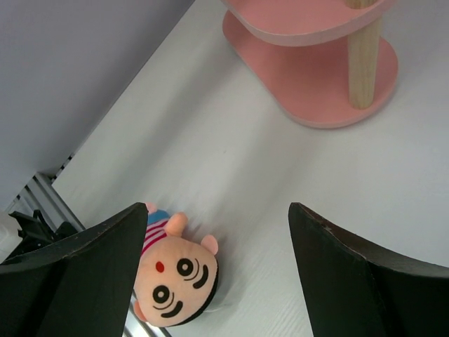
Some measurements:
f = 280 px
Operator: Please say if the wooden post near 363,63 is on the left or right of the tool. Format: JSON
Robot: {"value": "right"}
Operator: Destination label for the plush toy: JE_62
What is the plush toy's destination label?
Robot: The plush toy's destination label is JE_62.
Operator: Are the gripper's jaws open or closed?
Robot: Open
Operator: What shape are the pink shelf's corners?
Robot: Rounded
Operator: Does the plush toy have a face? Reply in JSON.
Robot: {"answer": "yes"}
